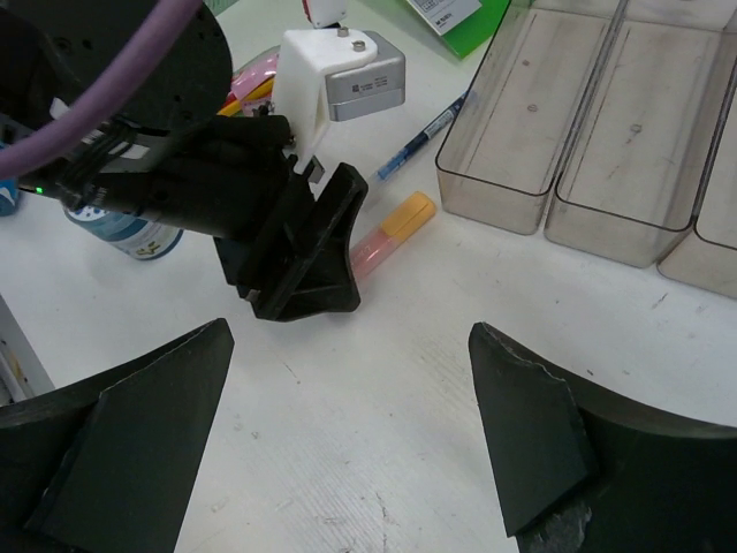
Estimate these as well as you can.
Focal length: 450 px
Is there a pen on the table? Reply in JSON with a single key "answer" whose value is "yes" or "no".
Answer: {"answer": "yes"}
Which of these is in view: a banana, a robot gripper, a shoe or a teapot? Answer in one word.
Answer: Gripper
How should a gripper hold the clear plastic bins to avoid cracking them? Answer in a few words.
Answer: Gently, by the rim
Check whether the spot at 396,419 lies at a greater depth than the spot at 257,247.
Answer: yes
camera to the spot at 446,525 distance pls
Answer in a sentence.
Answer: The distance between the camera and the spot at 446,525 comes out to 28.1 cm.
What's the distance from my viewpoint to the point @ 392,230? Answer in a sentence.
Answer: The estimated depth of the point @ 392,230 from the camera is 34.4 cm.
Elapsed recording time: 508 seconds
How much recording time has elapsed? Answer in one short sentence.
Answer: The elapsed recording time is 508 seconds.
